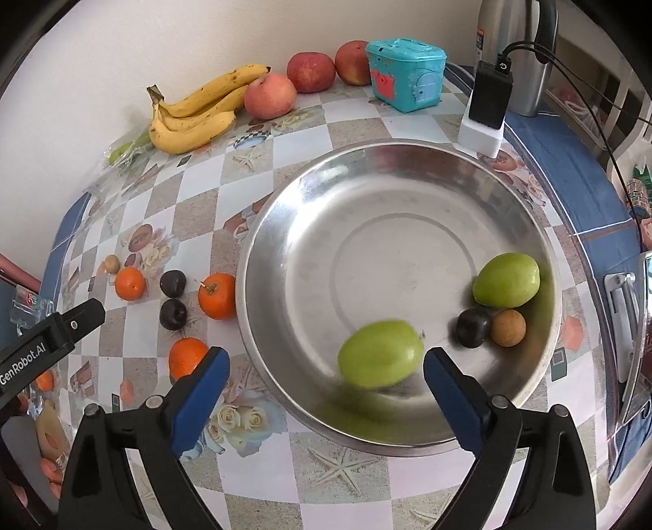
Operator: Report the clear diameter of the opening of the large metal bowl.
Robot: 21.8 centimeters
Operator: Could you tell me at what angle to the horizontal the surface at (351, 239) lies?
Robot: 2°
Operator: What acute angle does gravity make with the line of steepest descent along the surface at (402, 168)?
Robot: 38°
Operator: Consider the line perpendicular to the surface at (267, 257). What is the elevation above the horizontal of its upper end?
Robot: 33°
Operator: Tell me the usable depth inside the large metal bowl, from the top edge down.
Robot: 3.2 centimeters
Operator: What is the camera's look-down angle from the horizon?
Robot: 63°
